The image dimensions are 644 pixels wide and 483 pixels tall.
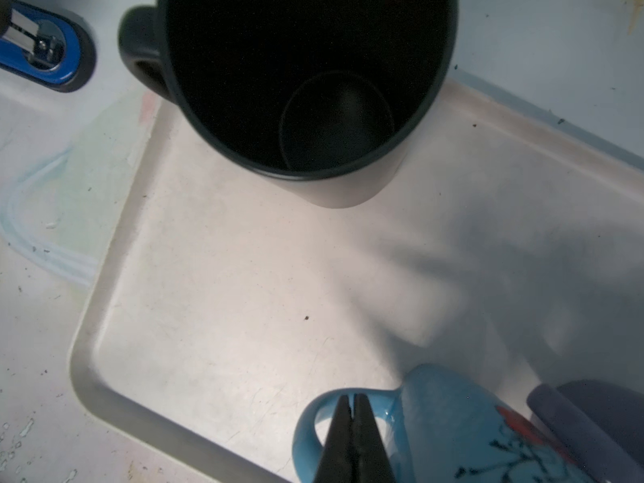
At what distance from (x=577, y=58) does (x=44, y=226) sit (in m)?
0.358

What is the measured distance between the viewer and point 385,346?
171mm

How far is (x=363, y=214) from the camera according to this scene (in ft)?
0.560

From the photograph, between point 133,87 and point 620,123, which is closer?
point 620,123

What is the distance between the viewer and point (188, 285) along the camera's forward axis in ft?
0.623

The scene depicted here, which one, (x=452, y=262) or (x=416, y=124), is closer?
(x=416, y=124)

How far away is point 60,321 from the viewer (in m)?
0.209

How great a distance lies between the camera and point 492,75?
0.525 ft

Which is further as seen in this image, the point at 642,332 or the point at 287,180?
the point at 642,332

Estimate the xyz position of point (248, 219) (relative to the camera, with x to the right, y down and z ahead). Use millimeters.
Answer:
(-46, -13, 182)

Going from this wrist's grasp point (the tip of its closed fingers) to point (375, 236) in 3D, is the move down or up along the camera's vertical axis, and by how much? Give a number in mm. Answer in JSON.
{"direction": "up", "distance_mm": 57}

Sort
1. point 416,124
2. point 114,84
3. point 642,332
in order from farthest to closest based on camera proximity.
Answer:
1. point 114,84
2. point 642,332
3. point 416,124

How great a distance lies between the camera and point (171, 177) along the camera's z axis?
19.1 centimetres

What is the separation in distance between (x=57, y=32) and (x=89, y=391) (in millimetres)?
215

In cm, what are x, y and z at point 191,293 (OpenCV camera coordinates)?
(-8.5, 3.3, 19.0)

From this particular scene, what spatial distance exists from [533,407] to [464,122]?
0.490ft

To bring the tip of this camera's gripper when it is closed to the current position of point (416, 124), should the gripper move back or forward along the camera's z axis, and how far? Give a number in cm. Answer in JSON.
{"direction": "back", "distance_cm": 1.8}

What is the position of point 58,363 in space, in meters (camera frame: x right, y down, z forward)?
(-0.185, 0.081, 0.210)

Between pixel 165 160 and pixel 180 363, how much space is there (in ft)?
0.416

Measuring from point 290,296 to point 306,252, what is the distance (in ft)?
0.095

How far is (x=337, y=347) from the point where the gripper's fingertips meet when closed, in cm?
8.5

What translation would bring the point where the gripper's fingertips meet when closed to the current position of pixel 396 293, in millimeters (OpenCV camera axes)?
(39, -23, 77)

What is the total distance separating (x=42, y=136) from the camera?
0.205m

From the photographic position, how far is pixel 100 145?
0.655 feet

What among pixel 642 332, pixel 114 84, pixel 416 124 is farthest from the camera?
pixel 114 84

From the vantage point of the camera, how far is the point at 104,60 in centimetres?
19.7

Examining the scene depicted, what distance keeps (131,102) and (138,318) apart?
133mm
